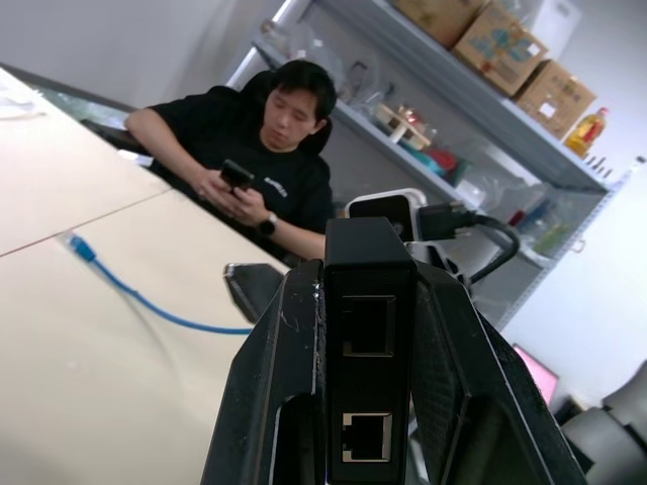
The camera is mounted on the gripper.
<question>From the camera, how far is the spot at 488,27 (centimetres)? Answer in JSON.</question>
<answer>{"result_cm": 128.3}</answer>
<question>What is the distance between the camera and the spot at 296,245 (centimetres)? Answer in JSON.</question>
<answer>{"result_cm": 103.8}</answer>
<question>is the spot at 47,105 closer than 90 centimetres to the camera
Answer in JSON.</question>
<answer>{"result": true}</answer>
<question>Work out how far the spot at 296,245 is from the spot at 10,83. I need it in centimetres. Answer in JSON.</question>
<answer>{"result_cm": 64.7}</answer>
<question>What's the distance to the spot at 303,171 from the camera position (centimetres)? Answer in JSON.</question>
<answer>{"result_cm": 113.2}</answer>
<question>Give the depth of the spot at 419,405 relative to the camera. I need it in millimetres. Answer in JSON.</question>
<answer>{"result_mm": 78}</answer>
